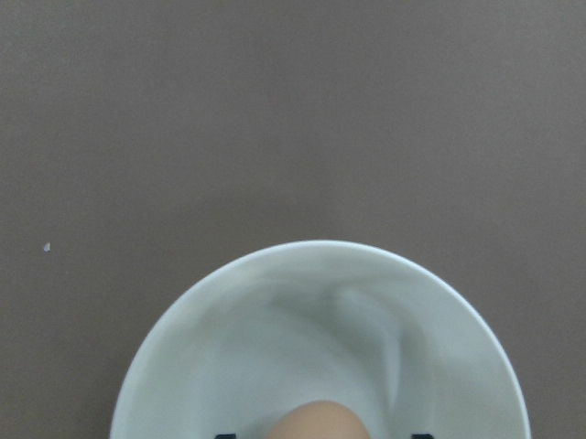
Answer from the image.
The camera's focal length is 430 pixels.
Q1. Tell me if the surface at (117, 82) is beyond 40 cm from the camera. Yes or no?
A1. No

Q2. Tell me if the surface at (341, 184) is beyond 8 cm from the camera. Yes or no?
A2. Yes

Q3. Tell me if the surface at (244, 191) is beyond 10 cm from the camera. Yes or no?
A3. Yes

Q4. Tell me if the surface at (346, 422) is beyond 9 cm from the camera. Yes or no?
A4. Yes

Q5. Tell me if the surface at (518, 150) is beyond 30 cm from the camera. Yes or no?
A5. No

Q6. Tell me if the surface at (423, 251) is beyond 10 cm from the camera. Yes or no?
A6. Yes

